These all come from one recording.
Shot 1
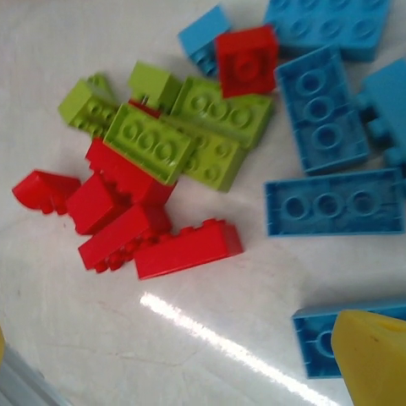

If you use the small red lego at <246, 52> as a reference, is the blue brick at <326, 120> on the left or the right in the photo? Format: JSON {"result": "right"}
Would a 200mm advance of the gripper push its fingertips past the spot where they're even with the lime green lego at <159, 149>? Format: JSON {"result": true}
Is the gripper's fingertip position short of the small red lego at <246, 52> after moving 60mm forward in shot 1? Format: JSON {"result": true}
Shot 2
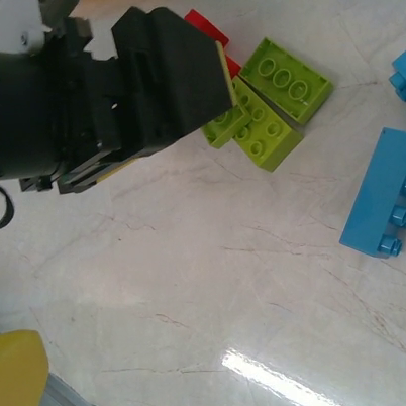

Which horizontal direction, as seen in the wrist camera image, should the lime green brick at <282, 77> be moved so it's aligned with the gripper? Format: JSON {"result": "left"}
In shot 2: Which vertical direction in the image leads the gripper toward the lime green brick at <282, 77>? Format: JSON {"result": "up"}
